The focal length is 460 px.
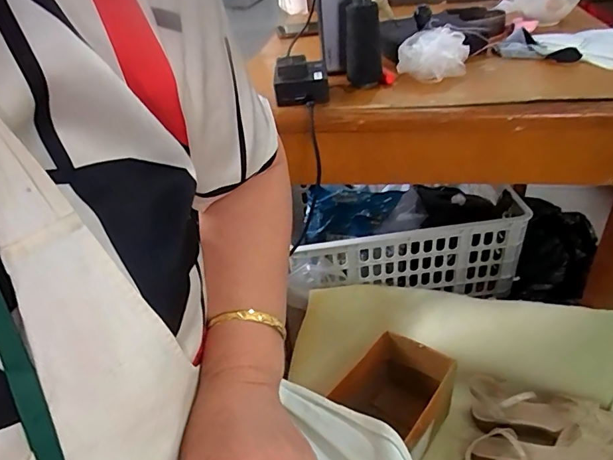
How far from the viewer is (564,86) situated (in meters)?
0.634

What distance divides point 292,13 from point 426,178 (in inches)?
27.28

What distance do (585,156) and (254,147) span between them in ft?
1.425

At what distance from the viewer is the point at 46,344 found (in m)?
0.178

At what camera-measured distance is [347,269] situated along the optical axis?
90.1 cm

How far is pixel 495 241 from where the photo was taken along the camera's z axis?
89.2cm

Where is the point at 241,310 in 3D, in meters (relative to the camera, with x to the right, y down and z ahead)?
(-0.047, 0.058, 0.330)

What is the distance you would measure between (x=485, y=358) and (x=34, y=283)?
811mm

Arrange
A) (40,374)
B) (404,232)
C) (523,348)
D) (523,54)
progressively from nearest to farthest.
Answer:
(40,374), (523,54), (523,348), (404,232)

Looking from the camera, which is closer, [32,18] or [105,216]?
[32,18]

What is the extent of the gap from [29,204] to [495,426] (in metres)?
0.833

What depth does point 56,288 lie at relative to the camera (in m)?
0.176

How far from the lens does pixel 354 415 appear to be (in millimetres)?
372

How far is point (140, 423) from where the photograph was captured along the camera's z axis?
0.222 meters

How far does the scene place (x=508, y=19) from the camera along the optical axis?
81.9 centimetres

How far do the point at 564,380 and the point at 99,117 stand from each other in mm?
832

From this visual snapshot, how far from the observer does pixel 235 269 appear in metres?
0.343

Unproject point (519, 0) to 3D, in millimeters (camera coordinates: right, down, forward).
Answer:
(391, -421, 828)

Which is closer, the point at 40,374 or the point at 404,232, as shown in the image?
the point at 40,374

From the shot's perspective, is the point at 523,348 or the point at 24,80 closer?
the point at 24,80

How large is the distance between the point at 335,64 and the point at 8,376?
0.610 m

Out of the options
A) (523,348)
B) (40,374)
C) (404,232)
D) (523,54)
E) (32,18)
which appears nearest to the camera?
(32,18)

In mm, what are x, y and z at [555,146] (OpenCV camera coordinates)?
(306, -102, 549)
